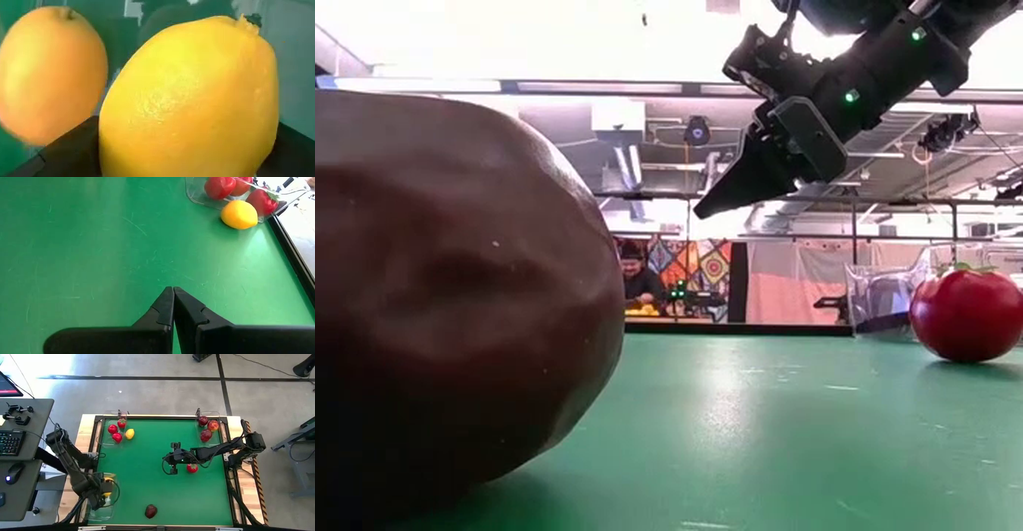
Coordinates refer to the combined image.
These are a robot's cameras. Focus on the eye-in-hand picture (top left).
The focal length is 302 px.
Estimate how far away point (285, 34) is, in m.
0.191
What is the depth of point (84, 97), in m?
0.158
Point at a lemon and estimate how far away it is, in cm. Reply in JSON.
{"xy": [189, 118], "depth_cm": 7.5}
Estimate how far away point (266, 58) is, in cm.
7.9
